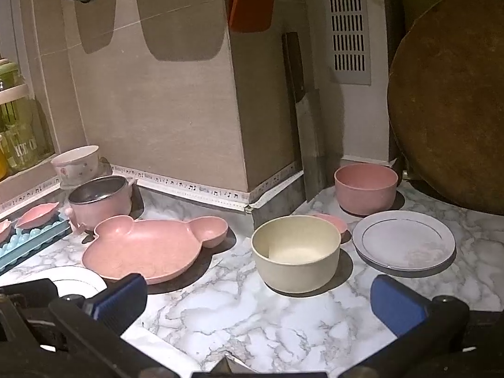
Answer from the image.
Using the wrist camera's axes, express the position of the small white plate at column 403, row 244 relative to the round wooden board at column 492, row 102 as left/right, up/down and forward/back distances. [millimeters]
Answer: left 153, down 215 and forward 31
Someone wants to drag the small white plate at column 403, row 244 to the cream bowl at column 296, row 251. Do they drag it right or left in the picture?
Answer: left
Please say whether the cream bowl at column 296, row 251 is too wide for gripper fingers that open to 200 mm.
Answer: no
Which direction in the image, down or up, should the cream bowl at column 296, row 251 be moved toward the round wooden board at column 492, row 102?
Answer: up
